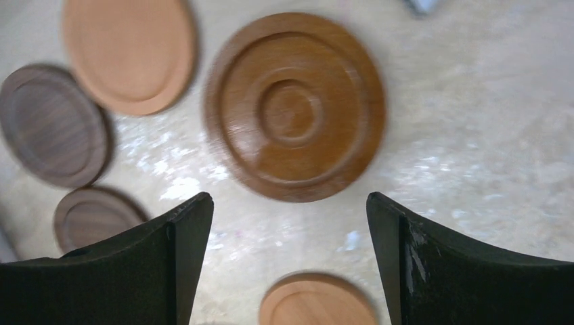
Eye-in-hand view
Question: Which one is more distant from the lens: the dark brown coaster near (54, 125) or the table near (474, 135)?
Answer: the dark brown coaster

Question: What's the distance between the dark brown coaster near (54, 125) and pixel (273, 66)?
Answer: 16.6 centimeters

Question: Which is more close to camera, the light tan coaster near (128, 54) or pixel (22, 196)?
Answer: the light tan coaster near (128, 54)

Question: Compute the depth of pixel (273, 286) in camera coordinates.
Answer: 22.3 centimeters

